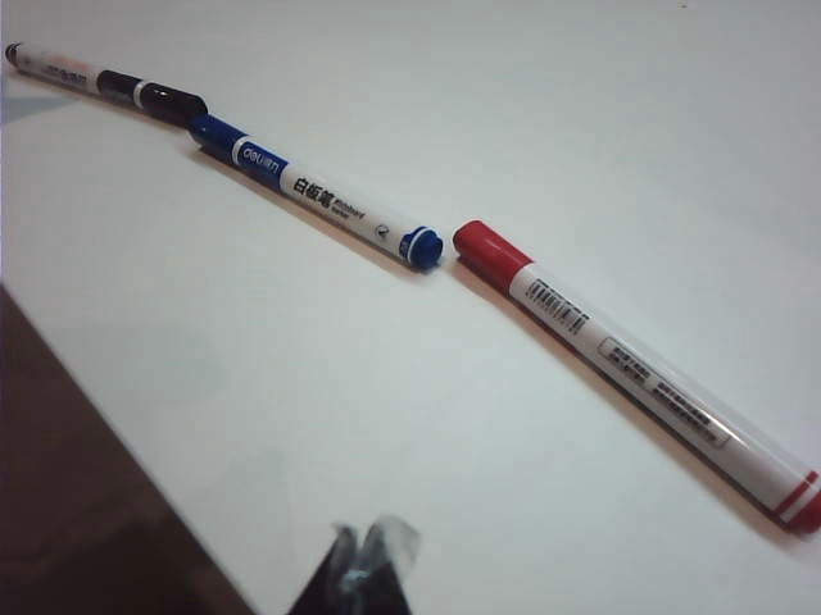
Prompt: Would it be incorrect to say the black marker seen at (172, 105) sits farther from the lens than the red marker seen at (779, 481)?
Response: no

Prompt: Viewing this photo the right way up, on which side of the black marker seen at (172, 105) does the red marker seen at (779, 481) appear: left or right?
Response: right

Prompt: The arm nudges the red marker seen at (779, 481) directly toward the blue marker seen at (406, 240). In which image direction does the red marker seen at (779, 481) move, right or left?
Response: left

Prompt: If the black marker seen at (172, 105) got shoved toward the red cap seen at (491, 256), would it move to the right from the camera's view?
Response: yes

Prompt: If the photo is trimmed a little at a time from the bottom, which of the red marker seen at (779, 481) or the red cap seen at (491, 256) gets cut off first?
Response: the red marker

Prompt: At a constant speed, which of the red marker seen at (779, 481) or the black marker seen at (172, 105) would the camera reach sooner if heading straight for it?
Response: the red marker

